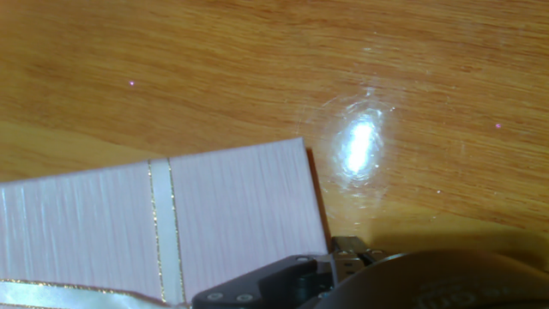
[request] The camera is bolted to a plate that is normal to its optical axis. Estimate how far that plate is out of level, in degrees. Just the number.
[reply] 14
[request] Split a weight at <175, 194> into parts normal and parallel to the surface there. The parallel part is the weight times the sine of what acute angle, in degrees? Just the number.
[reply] 8
